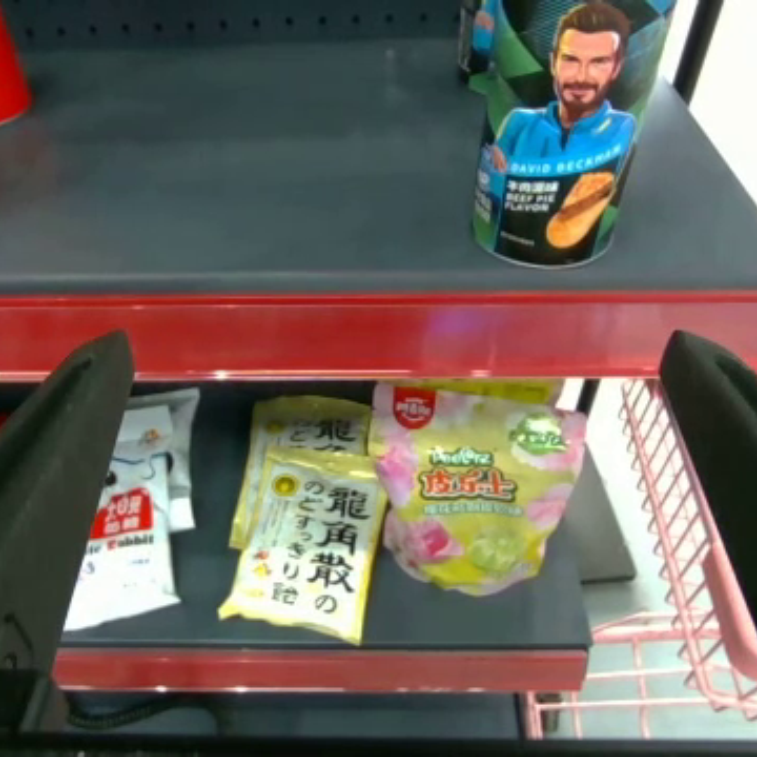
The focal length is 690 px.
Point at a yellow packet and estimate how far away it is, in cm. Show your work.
Pixel: (308, 558)
Edges: (290, 625), (324, 453)
Size in the image = √((324 - 290)² + (625 - 453)²) = 175 px
Physical size ≈ 18.3 cm
Distance from the camera = focal length · physical size / size in the image = 690 · 18.3 / 175 = 72.2 cm
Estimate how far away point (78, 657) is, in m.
0.65
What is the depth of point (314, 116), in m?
0.43
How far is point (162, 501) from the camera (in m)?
0.70
